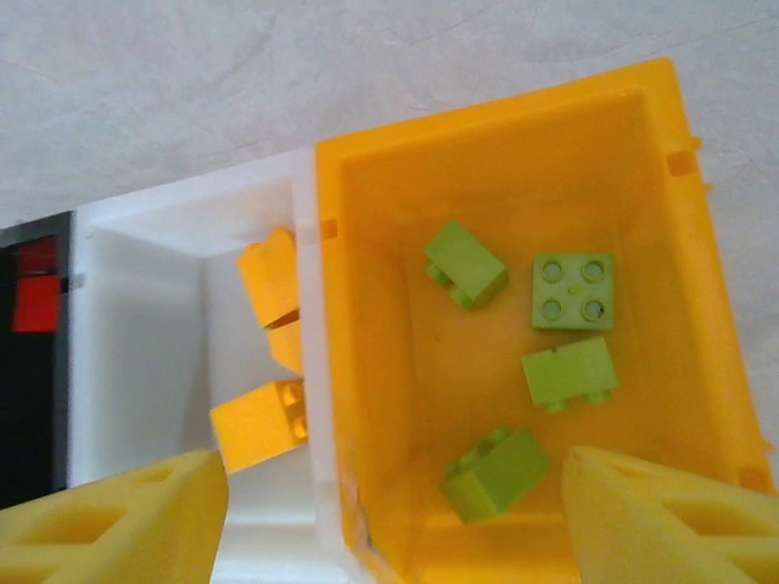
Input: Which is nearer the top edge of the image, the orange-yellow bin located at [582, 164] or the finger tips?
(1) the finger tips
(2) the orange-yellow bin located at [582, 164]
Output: (2) the orange-yellow bin located at [582, 164]
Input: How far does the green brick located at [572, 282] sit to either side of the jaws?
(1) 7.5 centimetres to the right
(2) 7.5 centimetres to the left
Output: (1) 7.5 centimetres to the right
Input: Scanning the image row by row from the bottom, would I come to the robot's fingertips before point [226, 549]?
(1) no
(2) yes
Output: (1) no
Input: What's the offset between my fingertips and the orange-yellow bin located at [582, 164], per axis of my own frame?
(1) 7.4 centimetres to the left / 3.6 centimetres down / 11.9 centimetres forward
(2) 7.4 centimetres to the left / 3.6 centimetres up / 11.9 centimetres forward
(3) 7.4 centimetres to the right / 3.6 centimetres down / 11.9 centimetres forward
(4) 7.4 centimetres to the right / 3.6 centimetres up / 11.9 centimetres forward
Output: (4) 7.4 centimetres to the right / 3.6 centimetres up / 11.9 centimetres forward
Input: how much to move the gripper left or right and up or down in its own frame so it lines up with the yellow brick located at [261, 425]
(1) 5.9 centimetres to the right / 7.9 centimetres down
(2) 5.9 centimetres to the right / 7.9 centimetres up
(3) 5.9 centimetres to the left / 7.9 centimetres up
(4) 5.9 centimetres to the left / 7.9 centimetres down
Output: (4) 5.9 centimetres to the left / 7.9 centimetres down
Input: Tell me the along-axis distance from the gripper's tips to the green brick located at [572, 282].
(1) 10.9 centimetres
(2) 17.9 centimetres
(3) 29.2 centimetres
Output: (1) 10.9 centimetres
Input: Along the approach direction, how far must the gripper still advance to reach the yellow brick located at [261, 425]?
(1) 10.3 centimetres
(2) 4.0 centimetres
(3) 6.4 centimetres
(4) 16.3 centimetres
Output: (1) 10.3 centimetres
